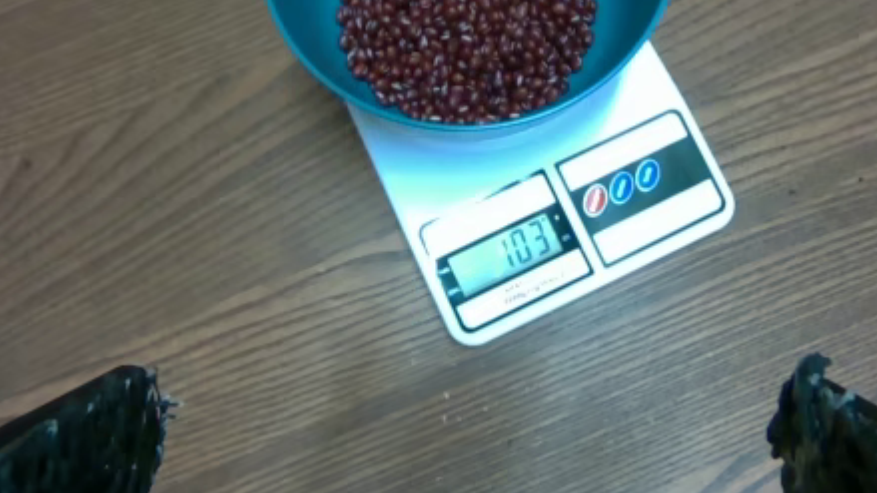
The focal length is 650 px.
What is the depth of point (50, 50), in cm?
36.6
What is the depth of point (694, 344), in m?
0.315
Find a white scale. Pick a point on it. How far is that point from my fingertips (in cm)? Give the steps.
Where the fingertips would meet: pixel (471, 404), depth ≈ 9.5 cm
White scale: pixel (544, 206), depth ≈ 31.4 cm
Ahead = object depth - fingertip depth = 31.4 - 9.5 = 21.9 cm
Right of the fingertips ≈ 3.3 cm
Down from the fingertips ≈ -1.9 cm
Straight-line distance = √(ahead² + right² + down²) = √(21.9² + 3.3² + (-1.9)²) = 22.2 cm
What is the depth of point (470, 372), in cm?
31.5
